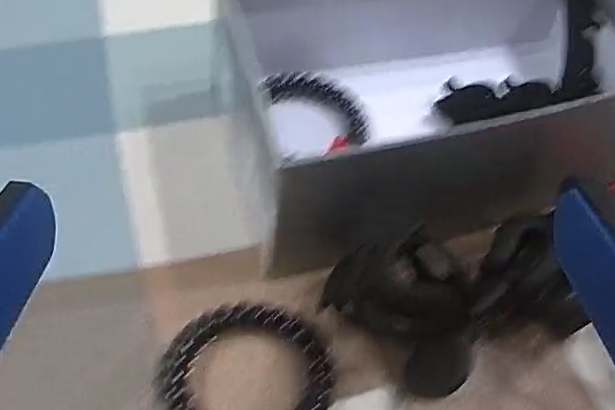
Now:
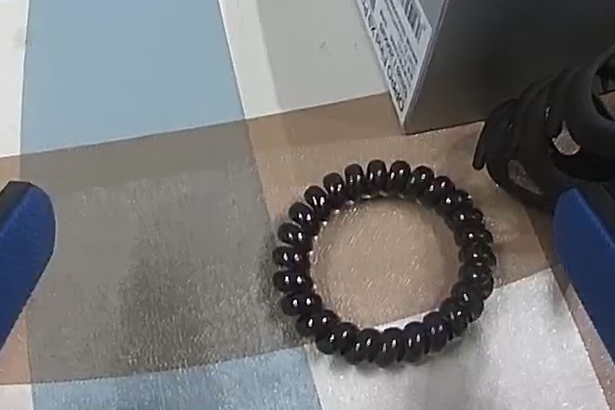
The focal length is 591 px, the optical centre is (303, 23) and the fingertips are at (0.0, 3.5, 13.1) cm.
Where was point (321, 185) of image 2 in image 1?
[199, 320]
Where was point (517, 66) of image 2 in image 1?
[356, 230]
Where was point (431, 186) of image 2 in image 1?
[285, 323]
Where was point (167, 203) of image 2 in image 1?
[77, 331]
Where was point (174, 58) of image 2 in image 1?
[85, 215]
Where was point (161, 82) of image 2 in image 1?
[74, 235]
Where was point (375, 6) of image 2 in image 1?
[244, 177]
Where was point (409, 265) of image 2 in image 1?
[267, 382]
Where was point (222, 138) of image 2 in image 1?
[122, 281]
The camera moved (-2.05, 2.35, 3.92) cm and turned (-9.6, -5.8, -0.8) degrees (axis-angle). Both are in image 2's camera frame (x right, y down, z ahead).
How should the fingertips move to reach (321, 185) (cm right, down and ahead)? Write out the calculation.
In image 1: (199, 320)
Lens distortion: too large to triangulate
Estimated depth ~ 14.4 cm
Right of the camera = (x - centre x) * depth / focal length = (321 - 303) * 14.4 / 591 = 0.4 cm
Down from the camera = (y - centre y) * depth / focal length = (185 - 23) * 14.4 / 591 = 3.9 cm
From the fingertips = (right, down, depth) - fingertips = (0.4, 3.9, 14.4) - (0.0, 3.5, 13.1) = (0.4, 0.4, 1.3) cm
Between the fingers? maybe
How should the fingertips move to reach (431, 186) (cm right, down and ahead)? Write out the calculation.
In image 1: (285, 323)
Lens distortion: too large to triangulate
Estimated depth ~ 13.9 cm
Right of the camera ~ 3.2 cm
Down from the camera ~ 4.0 cm
From the fingertips = (right, down, depth) - fingertips = (3.2, 4.0, 13.9) - (0.0, 3.5, 13.1) = (3.2, 0.5, 0.8) cm
Between the fingers? maybe
